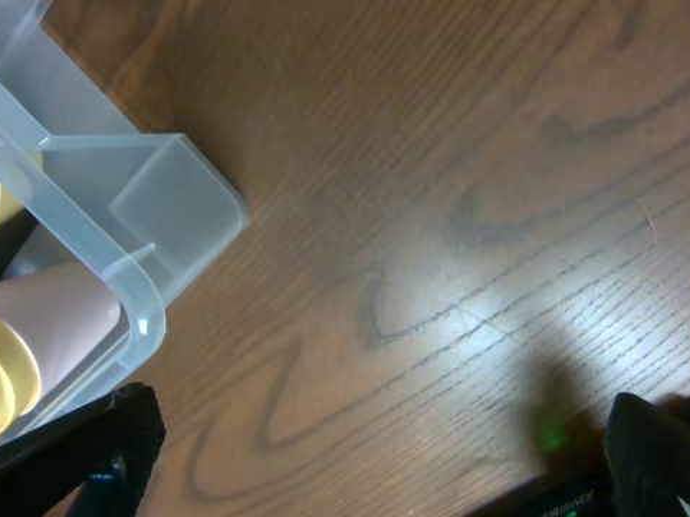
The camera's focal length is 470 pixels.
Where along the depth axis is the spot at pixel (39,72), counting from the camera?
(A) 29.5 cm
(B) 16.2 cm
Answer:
A
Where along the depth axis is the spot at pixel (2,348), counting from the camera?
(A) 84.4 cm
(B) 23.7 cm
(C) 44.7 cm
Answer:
B
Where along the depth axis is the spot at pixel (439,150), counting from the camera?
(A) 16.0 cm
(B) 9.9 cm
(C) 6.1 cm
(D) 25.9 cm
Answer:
D
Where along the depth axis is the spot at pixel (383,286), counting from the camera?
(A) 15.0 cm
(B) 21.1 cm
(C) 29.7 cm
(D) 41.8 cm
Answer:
C
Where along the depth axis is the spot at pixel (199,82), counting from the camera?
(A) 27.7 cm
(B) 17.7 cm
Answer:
A
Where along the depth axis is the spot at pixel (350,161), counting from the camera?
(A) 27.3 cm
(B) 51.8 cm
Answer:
A
